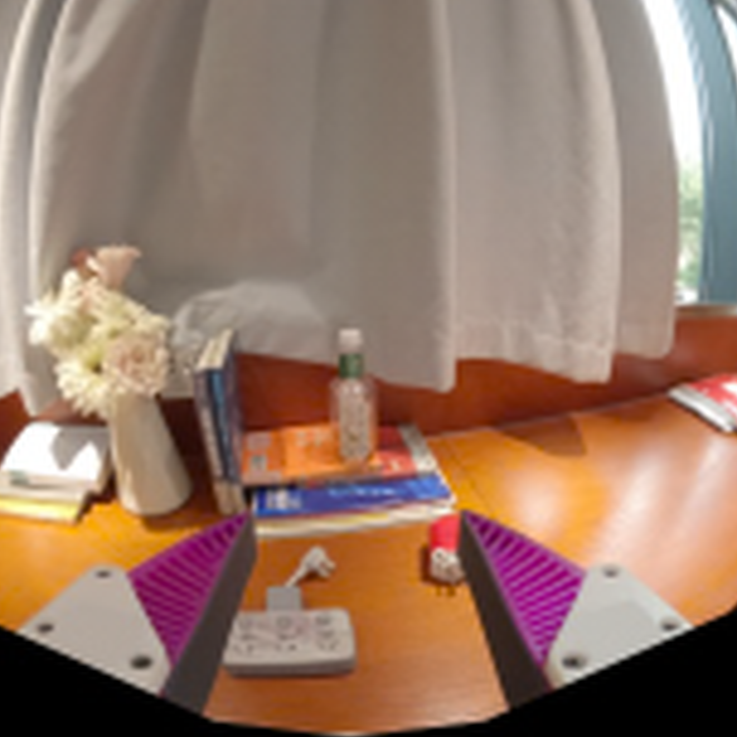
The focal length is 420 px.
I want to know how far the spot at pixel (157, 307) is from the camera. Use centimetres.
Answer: The camera is 62.1 centimetres from the spot at pixel (157, 307).
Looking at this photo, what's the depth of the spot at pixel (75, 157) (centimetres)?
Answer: Roughly 41.5 centimetres.
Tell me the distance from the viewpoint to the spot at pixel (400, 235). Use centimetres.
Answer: 57.1 centimetres, roughly.
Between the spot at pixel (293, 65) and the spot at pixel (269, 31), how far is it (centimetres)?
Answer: ~7.3 centimetres
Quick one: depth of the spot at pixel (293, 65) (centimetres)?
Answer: Approximately 52.6 centimetres.
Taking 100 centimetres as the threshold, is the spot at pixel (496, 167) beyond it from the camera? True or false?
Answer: False
